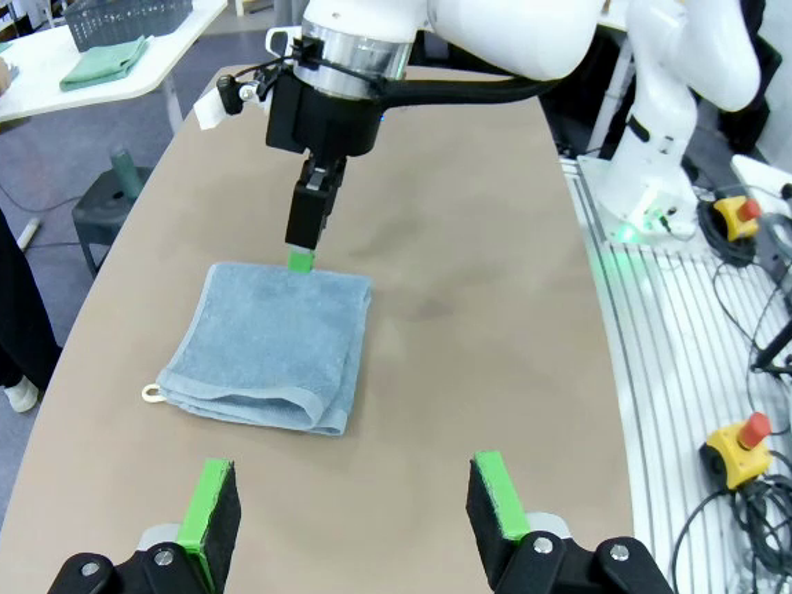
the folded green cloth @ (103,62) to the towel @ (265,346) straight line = 86 centimeters
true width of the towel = 18 centimeters
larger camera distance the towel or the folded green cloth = the folded green cloth
